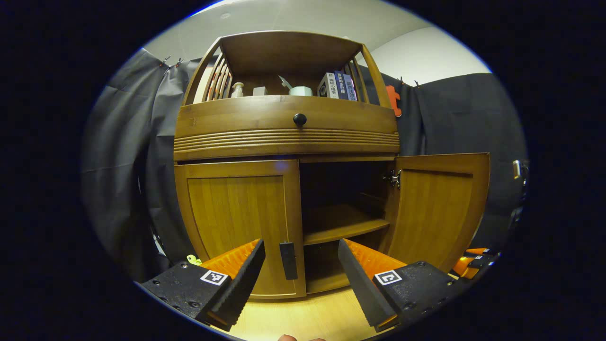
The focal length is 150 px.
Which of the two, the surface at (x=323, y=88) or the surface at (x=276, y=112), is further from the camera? the surface at (x=323, y=88)
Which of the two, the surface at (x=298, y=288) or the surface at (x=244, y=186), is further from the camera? the surface at (x=298, y=288)
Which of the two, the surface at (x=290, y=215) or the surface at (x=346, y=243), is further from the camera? the surface at (x=290, y=215)
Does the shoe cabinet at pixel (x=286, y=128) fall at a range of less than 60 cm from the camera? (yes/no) yes
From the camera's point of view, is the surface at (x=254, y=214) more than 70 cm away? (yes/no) no
